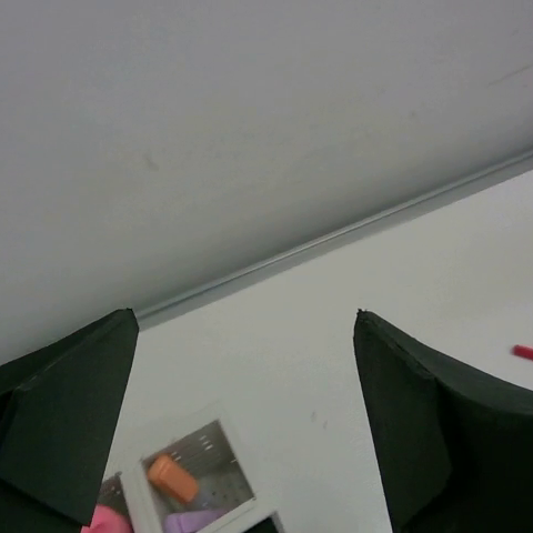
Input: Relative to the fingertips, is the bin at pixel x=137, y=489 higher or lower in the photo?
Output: lower
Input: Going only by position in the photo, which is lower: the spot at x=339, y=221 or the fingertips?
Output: the fingertips
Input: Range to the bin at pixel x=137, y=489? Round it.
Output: roughly 35 cm
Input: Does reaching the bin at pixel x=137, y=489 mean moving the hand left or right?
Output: left
